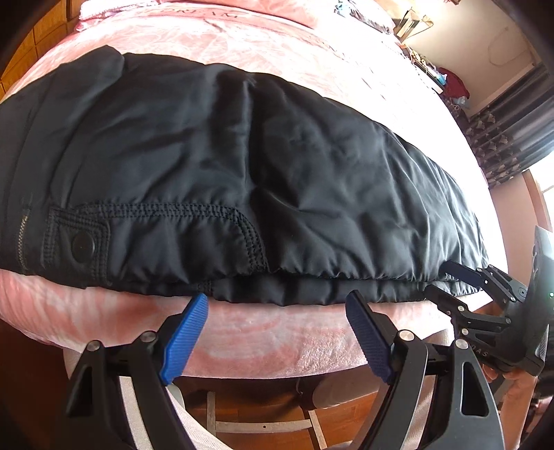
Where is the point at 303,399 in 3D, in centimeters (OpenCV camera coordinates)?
(8.3, 49.7, 49.8)

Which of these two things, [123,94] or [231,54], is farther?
[231,54]

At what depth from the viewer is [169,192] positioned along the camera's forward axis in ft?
0.392

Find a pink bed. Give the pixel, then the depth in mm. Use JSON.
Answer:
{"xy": [263, 332], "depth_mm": 137}

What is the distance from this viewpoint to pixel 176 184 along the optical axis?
0.122 m

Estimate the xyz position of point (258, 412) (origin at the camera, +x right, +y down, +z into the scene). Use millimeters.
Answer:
(-56, 547, 482)

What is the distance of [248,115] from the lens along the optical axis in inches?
6.18

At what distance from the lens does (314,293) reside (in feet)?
0.477

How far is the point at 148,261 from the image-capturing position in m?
0.109

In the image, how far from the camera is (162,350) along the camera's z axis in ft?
0.206

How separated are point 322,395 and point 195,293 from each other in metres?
0.520

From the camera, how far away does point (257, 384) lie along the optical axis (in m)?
0.515

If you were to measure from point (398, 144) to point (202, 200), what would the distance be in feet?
0.743

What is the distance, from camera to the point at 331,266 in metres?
0.141

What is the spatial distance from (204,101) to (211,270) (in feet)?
0.447

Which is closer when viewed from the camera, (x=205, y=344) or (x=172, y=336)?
(x=172, y=336)

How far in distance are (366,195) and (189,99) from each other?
17.0 centimetres

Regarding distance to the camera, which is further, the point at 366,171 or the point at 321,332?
the point at 366,171
